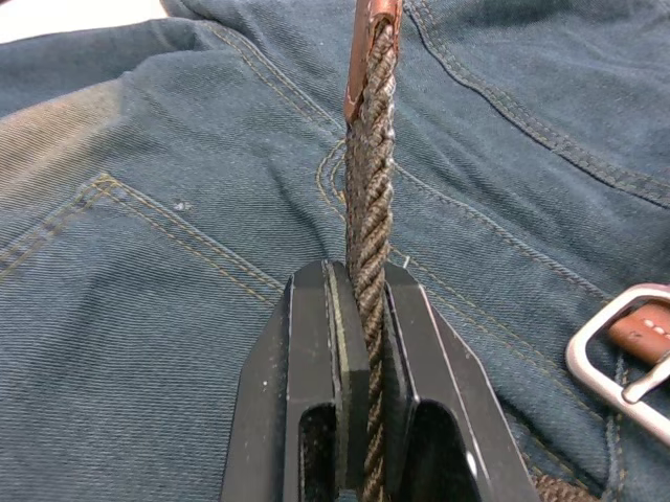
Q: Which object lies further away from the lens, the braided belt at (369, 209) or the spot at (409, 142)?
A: It's the spot at (409, 142).
